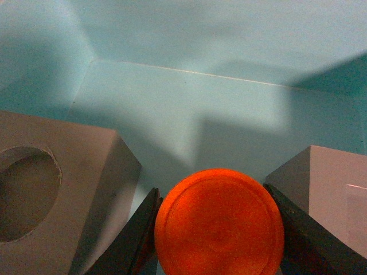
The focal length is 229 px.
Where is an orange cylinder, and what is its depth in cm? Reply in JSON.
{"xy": [219, 224], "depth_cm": 8.0}
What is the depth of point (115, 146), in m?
0.143
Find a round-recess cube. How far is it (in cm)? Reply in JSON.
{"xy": [52, 195], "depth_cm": 13.1}
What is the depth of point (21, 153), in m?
0.140
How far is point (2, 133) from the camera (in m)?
0.141
